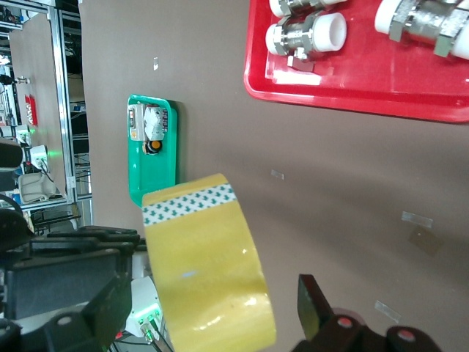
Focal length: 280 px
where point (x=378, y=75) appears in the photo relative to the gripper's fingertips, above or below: Above.
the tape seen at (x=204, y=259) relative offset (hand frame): 3 millimetres left / 29 millimetres up / 38 millimetres back.
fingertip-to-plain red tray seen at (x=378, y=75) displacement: 180 millimetres right / 159 millimetres up / 185 millimetres forward.
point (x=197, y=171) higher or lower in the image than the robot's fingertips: Higher.
